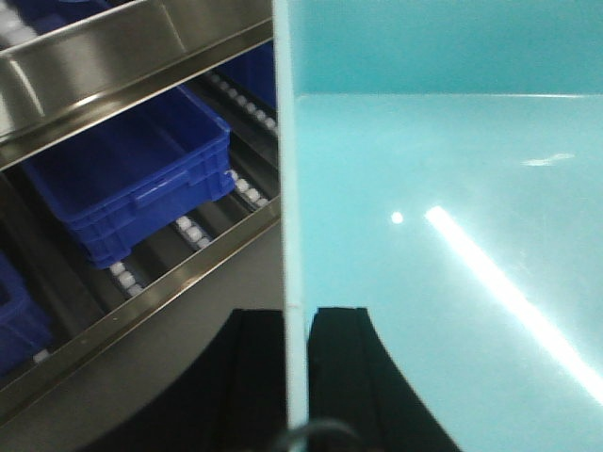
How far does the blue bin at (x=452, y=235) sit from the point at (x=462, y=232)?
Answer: 5 millimeters
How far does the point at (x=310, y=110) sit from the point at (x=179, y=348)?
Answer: 994 millimeters
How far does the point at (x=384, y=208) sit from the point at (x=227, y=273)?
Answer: 1016 millimeters
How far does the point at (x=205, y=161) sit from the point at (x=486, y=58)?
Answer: 724 millimeters
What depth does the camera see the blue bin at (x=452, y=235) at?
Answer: 206 millimeters
